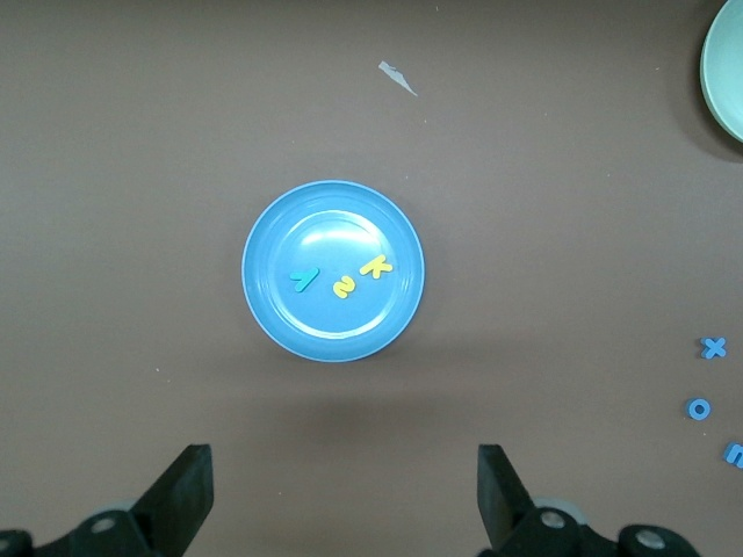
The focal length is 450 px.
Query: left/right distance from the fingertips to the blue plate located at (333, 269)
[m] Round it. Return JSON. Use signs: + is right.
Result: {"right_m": -0.04}
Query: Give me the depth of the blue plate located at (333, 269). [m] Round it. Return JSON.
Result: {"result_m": 0.50}
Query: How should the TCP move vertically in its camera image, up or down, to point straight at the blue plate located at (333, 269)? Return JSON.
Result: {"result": "up"}
